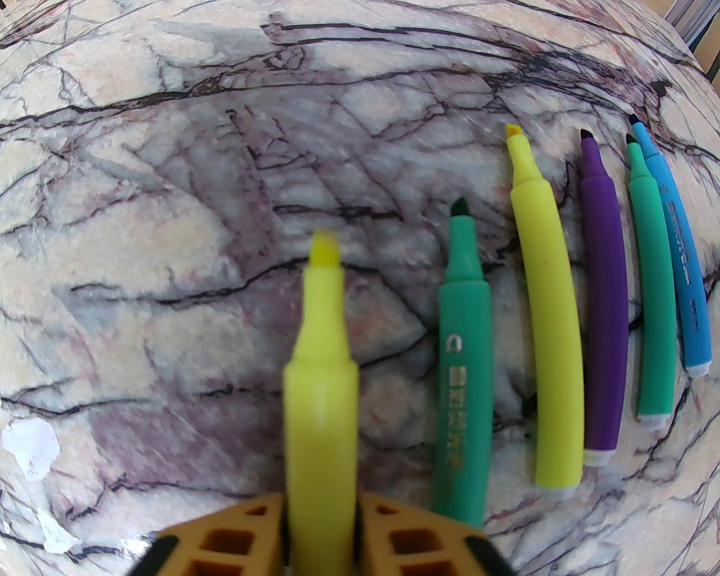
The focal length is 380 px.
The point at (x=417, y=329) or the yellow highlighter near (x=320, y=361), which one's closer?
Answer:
The yellow highlighter near (x=320, y=361).
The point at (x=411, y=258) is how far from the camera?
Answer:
10.8 centimetres.
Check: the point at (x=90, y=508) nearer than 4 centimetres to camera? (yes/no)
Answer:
No.
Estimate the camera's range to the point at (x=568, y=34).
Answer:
13.4 centimetres.
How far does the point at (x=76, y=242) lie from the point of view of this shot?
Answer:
11.1 centimetres.
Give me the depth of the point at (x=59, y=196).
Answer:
11.5 centimetres.
